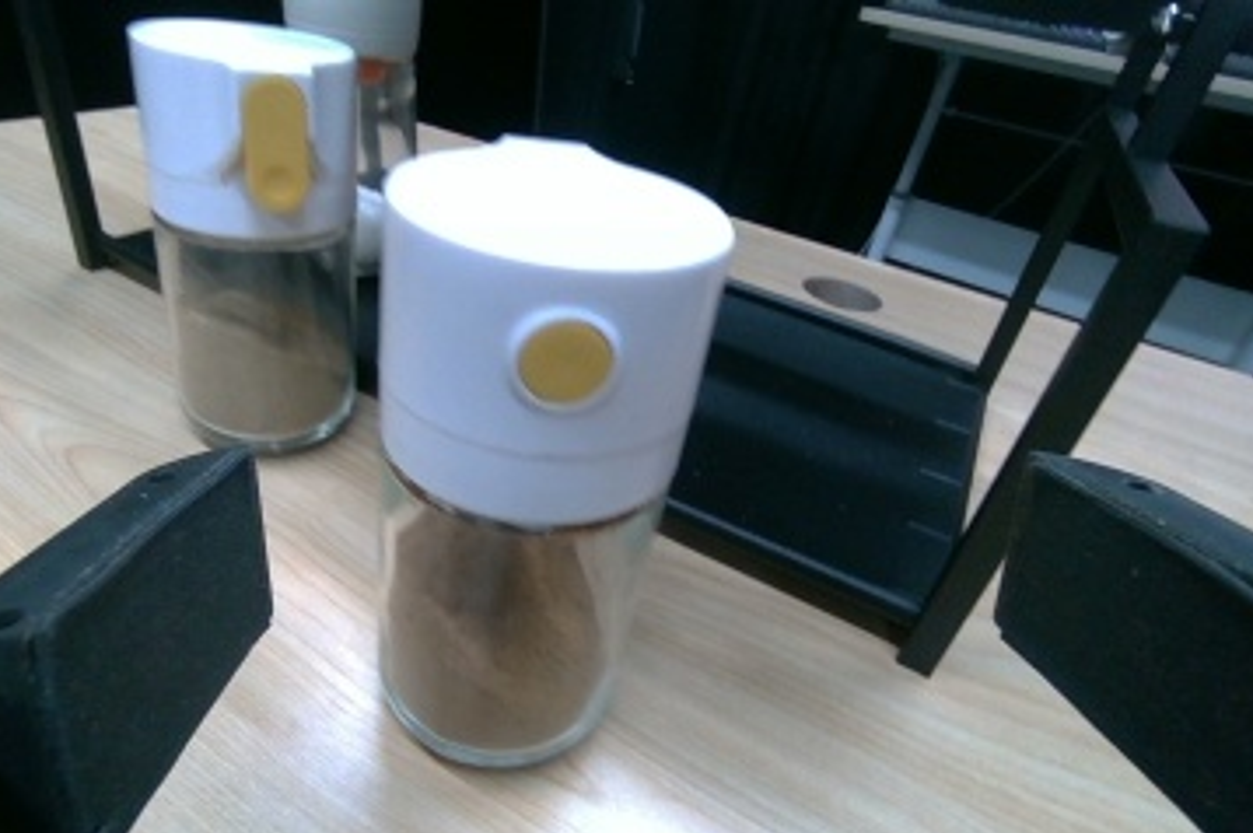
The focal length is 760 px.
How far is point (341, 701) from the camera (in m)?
0.19
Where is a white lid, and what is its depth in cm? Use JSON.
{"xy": [246, 85], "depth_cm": 18.4}
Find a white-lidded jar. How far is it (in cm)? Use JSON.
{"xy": [554, 253], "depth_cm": 10.7}
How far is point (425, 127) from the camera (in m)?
0.67
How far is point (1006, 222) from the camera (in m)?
1.74
